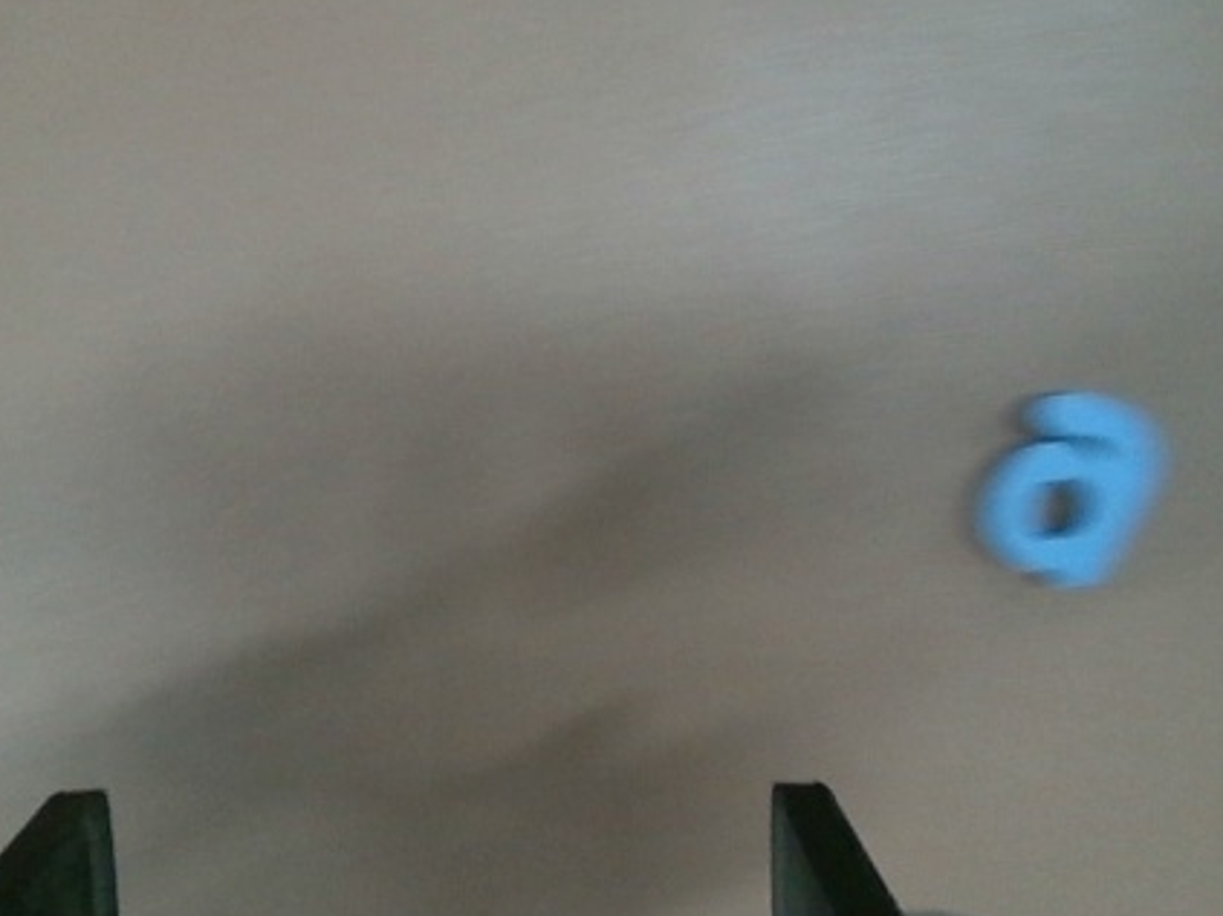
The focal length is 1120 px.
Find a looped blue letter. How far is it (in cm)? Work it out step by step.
Pixel: (1100, 455)
Edge pixels: (1026, 571), (1120, 402)
Size in pixels = √((1120 − 1026)² + (571 − 402)²) = 193 px
Real size ≈ 3.6 cm
Distance from the camera = focal length × real size ÷ size in pixels = 1120 × 3.6 ÷ 193 = 20.9 cm
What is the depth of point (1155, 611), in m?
0.208
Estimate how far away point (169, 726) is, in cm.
23.0
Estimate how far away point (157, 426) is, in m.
0.226
